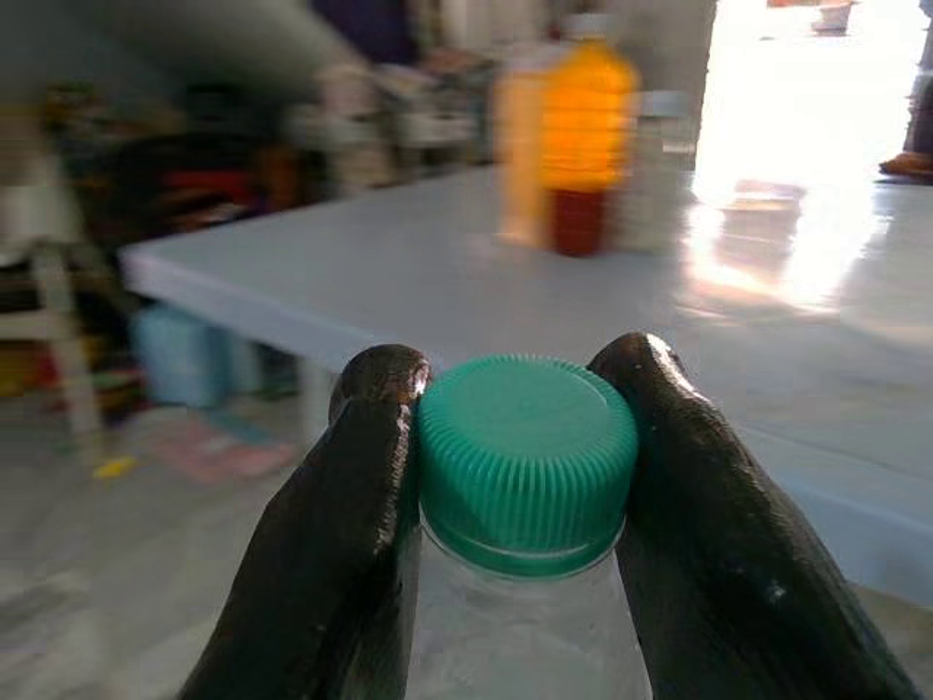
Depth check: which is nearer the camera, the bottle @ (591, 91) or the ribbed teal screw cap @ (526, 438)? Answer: That would be the ribbed teal screw cap.
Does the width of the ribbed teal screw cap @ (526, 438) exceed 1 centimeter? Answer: yes
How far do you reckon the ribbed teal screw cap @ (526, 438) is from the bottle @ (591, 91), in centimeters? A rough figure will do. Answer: Best guess: 50 centimeters.
